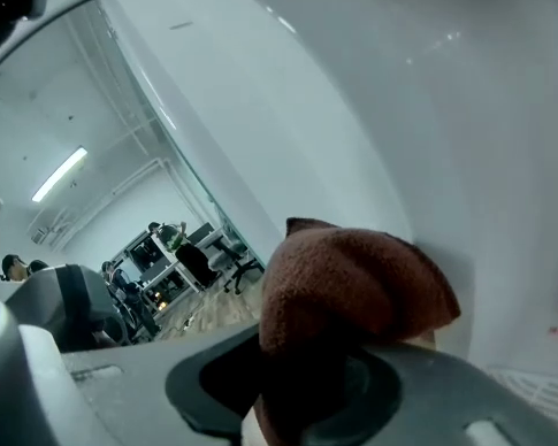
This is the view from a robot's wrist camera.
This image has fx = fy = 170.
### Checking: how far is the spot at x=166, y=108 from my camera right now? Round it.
Estimated at 40 cm.

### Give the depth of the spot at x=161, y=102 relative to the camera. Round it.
39 cm, roughly.

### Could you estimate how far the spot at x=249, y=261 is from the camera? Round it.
222 cm from the camera.

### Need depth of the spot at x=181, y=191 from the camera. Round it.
Roughly 373 cm from the viewpoint.

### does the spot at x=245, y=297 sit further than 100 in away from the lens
No

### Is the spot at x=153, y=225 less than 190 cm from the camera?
No

